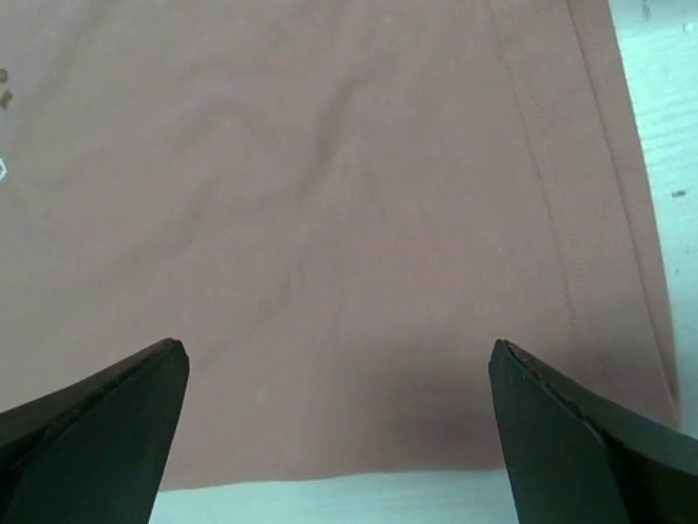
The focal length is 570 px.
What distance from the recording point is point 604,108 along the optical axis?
0.657 feet

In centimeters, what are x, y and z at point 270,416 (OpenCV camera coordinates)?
(-3.5, 7.0, 25.5)

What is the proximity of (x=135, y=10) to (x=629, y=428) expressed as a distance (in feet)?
0.90

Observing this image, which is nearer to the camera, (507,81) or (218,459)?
(507,81)

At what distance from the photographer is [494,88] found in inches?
8.39

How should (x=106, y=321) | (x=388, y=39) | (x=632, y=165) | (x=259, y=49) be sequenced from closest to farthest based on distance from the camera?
(x=632, y=165) < (x=388, y=39) < (x=259, y=49) < (x=106, y=321)

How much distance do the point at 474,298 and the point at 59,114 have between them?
225mm

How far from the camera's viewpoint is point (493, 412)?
0.715 ft

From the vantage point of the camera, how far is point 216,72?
10.10 inches

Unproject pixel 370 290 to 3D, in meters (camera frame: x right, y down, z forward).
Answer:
(0.009, 0.012, 0.235)

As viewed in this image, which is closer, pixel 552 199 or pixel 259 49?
pixel 552 199

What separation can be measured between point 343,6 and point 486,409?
0.17 meters

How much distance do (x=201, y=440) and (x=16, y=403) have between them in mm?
124

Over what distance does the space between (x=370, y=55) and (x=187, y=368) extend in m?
0.14

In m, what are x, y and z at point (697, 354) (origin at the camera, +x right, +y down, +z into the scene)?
(0.122, 0.032, 0.192)

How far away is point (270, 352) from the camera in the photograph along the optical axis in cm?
25.3

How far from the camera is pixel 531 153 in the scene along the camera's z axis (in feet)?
0.69

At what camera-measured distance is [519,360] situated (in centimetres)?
12.6

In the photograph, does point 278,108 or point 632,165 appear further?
point 278,108

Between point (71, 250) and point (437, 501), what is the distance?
8.55 inches

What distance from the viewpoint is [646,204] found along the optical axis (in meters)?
0.20

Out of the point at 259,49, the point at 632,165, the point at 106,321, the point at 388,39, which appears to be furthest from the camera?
the point at 106,321

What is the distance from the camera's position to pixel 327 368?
0.798 ft
